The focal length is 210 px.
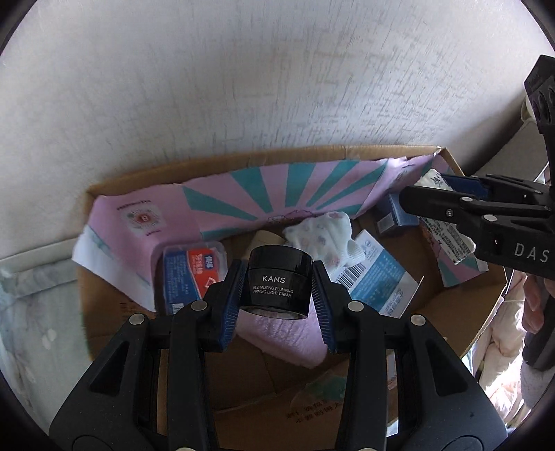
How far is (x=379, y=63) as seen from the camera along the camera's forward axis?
8.7cm

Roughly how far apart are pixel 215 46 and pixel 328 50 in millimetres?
54

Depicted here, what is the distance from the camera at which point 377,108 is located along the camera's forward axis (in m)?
0.120

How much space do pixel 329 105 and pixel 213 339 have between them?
130 millimetres

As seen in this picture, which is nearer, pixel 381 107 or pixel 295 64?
pixel 295 64

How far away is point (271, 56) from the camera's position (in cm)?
7.5

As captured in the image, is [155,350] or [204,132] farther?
[204,132]

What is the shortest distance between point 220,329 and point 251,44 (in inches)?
4.49

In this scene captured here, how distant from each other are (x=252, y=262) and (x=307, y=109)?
0.298 ft

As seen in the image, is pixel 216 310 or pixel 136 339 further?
pixel 216 310

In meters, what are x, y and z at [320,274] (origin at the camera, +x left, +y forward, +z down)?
(-0.022, 0.103, 0.025)

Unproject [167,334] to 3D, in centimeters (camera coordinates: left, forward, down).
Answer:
(4.0, 6.3, 4.0)

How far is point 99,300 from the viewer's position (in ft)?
0.298

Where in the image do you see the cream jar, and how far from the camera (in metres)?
(278,283), 0.099 metres

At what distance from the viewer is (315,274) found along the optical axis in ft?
0.349

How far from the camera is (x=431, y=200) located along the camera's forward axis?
11.4 centimetres

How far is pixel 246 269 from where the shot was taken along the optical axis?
112 mm

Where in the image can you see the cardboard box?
[461, 312]

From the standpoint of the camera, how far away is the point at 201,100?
0.086 m
